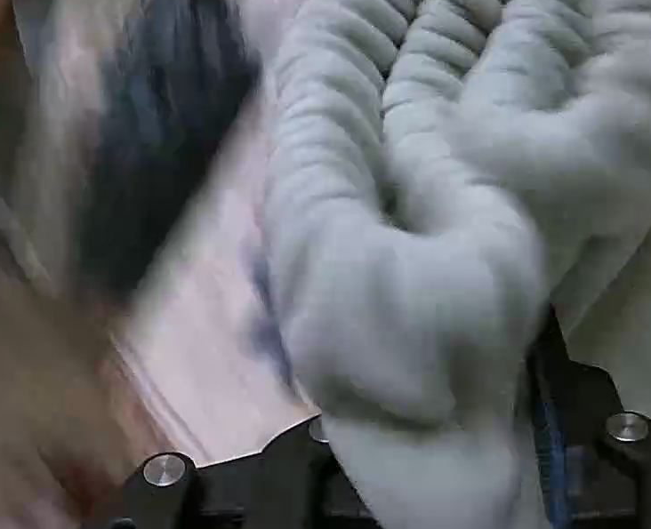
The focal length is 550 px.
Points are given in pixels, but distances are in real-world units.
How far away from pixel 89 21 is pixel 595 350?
456mm

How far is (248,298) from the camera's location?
0.366 metres

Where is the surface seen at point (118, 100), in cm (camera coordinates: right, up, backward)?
(-16.8, 11.8, -39.5)

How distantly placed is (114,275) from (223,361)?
6.13 inches

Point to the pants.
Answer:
[505,21]

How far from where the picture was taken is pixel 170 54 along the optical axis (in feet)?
1.280

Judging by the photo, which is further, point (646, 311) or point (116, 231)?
point (116, 231)

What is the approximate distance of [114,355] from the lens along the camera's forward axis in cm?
54.8

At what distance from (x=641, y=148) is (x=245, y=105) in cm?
34.9

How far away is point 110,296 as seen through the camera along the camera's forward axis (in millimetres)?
495

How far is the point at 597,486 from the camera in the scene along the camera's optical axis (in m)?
0.067

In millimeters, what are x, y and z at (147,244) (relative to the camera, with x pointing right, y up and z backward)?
(-153, 12, -452)

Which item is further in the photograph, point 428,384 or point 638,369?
point 638,369

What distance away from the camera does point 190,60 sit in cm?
38.9

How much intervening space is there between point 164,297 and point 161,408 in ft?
0.318

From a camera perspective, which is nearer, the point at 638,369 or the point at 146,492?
the point at 146,492

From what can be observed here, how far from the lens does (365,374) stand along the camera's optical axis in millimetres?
75

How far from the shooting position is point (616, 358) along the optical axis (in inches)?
7.11
